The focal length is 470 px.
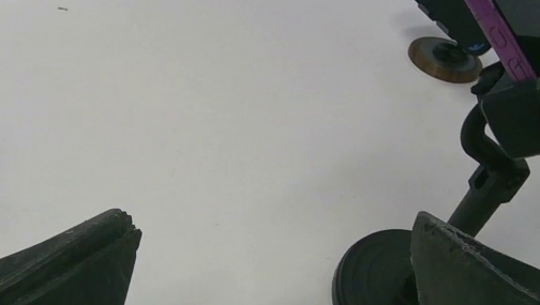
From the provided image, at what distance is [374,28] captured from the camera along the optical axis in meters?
0.613

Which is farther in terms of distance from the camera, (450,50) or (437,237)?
(450,50)

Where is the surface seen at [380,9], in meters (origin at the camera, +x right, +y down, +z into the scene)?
(0.157, -0.202, 0.656)

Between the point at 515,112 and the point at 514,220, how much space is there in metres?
0.294

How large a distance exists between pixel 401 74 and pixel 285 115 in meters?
0.170

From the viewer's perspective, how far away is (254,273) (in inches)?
13.15

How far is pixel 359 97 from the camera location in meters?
0.500

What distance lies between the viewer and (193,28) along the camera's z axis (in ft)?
1.818

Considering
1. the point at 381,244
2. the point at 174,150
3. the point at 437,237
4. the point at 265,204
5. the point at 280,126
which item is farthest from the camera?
the point at 280,126

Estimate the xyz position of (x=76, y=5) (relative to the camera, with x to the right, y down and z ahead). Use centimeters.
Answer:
(-22.7, -17.3, 55.8)

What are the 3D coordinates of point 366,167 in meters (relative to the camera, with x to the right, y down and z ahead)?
(0.090, 0.014, 0.425)

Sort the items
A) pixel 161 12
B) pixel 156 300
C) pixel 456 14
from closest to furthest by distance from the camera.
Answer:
1. pixel 156 300
2. pixel 456 14
3. pixel 161 12

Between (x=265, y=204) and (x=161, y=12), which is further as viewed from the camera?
(x=161, y=12)

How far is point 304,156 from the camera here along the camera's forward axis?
426 millimetres

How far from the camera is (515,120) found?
5.98 inches

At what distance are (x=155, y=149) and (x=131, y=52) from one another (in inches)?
5.92

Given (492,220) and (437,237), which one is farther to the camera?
(492,220)

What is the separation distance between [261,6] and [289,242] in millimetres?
366

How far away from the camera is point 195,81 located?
48.3cm

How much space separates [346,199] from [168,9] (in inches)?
13.43

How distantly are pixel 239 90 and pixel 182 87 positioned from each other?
0.057 metres

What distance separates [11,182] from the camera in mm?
364

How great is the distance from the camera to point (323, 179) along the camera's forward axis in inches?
16.06
